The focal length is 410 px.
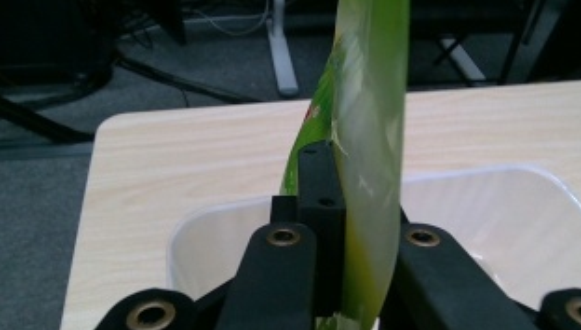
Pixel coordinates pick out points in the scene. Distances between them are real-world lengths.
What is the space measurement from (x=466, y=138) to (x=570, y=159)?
0.103m

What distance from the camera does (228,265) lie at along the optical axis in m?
0.250

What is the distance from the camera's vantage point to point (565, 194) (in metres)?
0.236

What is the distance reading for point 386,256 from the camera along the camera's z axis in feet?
0.229

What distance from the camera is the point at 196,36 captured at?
167.3 centimetres

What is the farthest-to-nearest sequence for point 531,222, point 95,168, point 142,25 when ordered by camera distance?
point 142,25 > point 95,168 > point 531,222

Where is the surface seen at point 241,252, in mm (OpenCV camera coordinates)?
(-30, 54, 248)

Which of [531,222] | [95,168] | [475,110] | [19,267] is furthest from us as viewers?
[19,267]

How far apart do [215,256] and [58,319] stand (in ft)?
2.754

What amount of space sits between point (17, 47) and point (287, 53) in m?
0.868

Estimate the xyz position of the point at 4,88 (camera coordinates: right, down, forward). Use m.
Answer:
(-0.923, -0.246, 1.334)

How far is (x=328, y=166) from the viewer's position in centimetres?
10.2

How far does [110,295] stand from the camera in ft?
0.913

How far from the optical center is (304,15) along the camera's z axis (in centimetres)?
177.8

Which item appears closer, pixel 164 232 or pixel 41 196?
pixel 164 232

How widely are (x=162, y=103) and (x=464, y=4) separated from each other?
97.6 centimetres

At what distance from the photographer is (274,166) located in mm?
367

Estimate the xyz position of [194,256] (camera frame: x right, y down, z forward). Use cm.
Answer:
(-5.3, 5.0, 22.3)

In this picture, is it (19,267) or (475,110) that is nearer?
(475,110)

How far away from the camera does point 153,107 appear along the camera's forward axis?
136.9 centimetres

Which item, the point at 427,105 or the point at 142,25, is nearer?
the point at 427,105

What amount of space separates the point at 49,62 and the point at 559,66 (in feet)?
5.273
